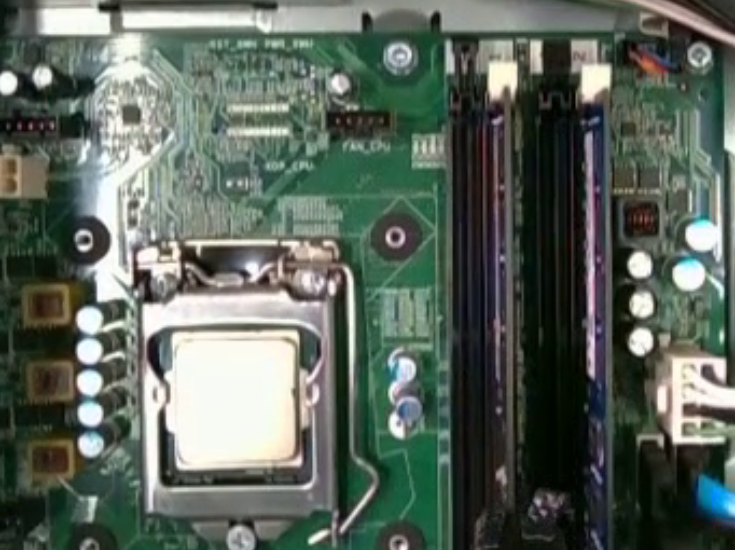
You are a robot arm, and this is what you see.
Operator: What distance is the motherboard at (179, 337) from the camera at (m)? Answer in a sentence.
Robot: The depth of the motherboard at (179, 337) is 0.201 m.
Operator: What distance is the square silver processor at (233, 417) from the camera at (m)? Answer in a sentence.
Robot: The depth of the square silver processor at (233, 417) is 0.201 m.
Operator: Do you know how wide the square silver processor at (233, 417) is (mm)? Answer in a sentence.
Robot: The real-world width of the square silver processor at (233, 417) is close to 31 mm.
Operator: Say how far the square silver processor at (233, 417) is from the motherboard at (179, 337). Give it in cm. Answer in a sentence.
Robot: In the real scene, the square silver processor at (233, 417) and the motherboard at (179, 337) are separated by 2.3 cm, point to point.
